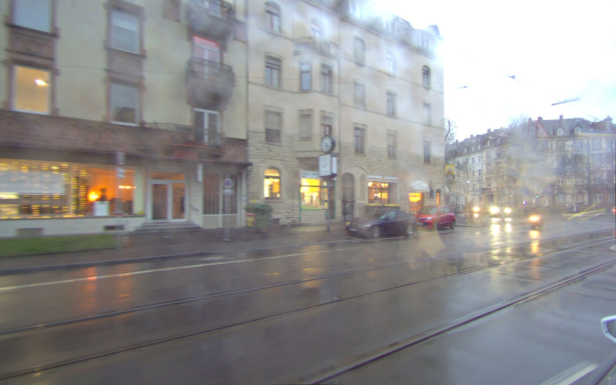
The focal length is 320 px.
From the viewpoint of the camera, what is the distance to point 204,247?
36.0 ft

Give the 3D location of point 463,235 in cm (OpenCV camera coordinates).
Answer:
(701, 179, 1451)

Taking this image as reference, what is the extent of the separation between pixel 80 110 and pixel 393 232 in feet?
54.0

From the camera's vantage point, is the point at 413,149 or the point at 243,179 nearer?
the point at 243,179

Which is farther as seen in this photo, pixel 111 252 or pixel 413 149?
pixel 413 149

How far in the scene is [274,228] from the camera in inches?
649

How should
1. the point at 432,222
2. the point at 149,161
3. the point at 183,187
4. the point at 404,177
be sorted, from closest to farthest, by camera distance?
1. the point at 149,161
2. the point at 183,187
3. the point at 432,222
4. the point at 404,177

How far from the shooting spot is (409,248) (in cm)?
1026

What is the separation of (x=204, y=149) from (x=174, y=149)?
5.81 ft

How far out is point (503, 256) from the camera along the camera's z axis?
8.57 m

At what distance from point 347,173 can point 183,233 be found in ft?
45.1

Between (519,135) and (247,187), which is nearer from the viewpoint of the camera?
(247,187)

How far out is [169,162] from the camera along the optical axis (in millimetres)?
16646

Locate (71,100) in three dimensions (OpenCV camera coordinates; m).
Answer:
(-10.79, -4.09, 14.29)

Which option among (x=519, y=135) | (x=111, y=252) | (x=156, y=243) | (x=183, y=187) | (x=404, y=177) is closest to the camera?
(x=111, y=252)

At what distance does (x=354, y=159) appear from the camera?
2444 centimetres

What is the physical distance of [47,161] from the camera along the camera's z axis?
1429cm

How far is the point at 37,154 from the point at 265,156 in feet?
36.1

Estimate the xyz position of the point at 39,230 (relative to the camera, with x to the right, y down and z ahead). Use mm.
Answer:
(-11624, 1455, 13554)

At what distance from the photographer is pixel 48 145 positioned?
43.2ft

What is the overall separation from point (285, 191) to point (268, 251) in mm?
5453

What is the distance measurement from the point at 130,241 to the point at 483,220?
25050mm

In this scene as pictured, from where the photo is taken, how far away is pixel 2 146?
1290cm
